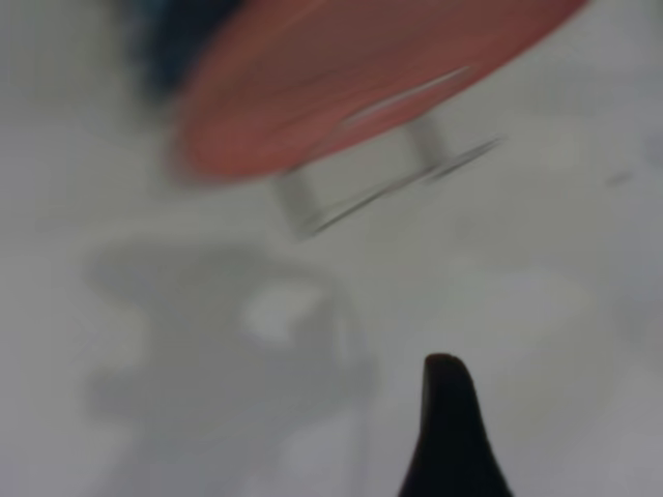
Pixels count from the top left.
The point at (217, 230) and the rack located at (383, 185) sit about 0.105 meters from each other.
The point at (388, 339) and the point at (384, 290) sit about 0.030 meters from each other.
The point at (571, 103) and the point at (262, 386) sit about 0.266 meters from each other.
